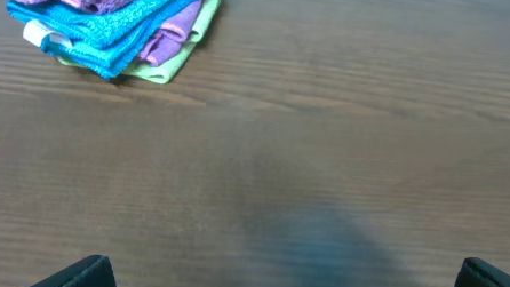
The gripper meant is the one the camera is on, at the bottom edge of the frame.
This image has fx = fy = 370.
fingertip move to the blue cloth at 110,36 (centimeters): left: 12.5, then up: 2.5, then forward: 20.7
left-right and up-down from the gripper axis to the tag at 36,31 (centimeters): left: 17.0, then up: 3.1
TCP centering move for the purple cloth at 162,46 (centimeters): left: 10.1, then up: 0.9
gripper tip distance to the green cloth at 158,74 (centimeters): 26.4
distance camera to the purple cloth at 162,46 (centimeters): 31.6
